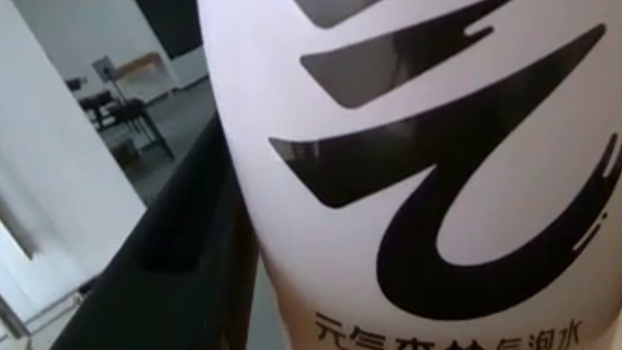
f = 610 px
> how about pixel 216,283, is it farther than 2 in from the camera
Yes.
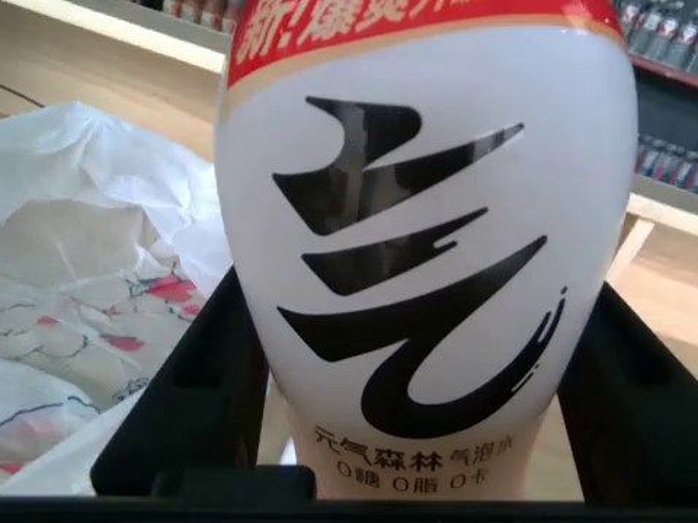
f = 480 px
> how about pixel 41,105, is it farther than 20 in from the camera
Yes.
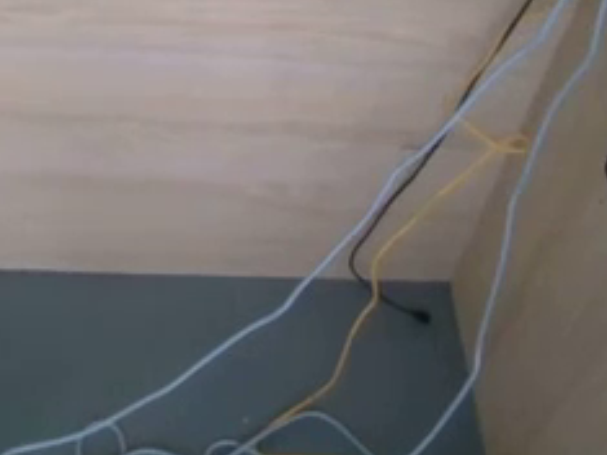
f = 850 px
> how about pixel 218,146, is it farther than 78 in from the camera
No.
